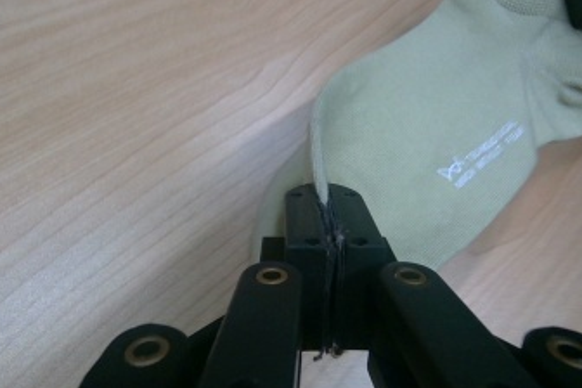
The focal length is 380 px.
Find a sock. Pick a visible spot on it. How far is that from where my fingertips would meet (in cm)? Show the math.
Where the fingertips would meet: pixel (316, 229), depth ~ 11.4 cm
Sock: pixel (494, 84), depth ~ 15.6 cm
Forward = object depth - fingertip depth = 15.6 - 11.4 = 4.2 cm
Right of the fingertips ~ 7.8 cm
Down from the fingertips ~ -5.8 cm
Total distance = sqrt(forward**2 + right**2 + down**2) = sqrt(4.2**2 + 7.8**2 + (-5.8)**2) = 10.6 cm
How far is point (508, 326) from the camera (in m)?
0.15
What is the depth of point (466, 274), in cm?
16.0
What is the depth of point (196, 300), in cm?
13.8
